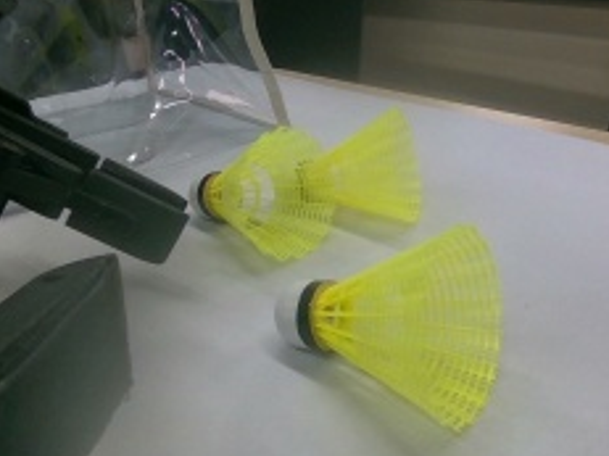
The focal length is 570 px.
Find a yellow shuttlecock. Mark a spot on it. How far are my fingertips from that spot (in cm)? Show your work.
Where the fingertips would meet: pixel (389, 280), depth ~ 11.2 cm
Yellow shuttlecock: pixel (254, 196), depth ~ 31.8 cm
Ahead = object depth - fingertip depth = 31.8 - 11.2 = 20.6 cm
Right of the fingertips ~ -5.8 cm
Down from the fingertips ~ -3.1 cm
Total distance = sqrt(ahead**2 + right**2 + down**2) = sqrt(20.6**2 + (-5.8)**2 + (-3.1)**2) = 21.6 cm
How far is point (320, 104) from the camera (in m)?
0.533
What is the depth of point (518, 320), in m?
0.239
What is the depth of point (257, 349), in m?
0.224
